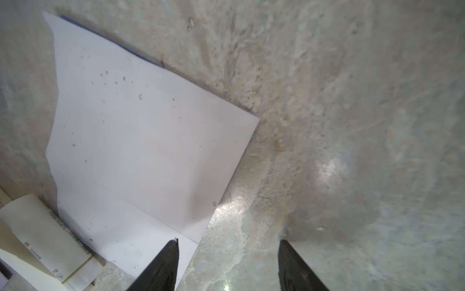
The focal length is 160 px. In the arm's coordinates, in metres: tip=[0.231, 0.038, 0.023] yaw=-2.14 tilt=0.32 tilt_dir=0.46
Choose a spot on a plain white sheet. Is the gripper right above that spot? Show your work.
Plain white sheet: pixel (147, 143)
Going straight down, the gripper lands at: (229, 229)
Error right in the picture ≈ -0.054 m
Error up in the picture ≈ 0.052 m
Picture right, in the arm's axes = (cos(yaw), sin(yaw)) = (cos(-2.14), sin(-2.14)) = (-0.539, -0.842)
Picture up, in the arm's axes = (-sin(yaw), cos(yaw)) = (0.842, -0.539)
Move = error right × picture right + error up × picture up = -0.054 × (-0.539, -0.842) + 0.052 × (0.842, -0.539) = (0.073, 0.017) m
New position = tip + move = (0.231, 0.038) + (0.073, 0.017) = (0.304, 0.055) m
Length of the move = √(0.073² + 0.017²) = 0.075 m
Lined up (within 0.02 m)? 0.075 ≥ 0.02, so no
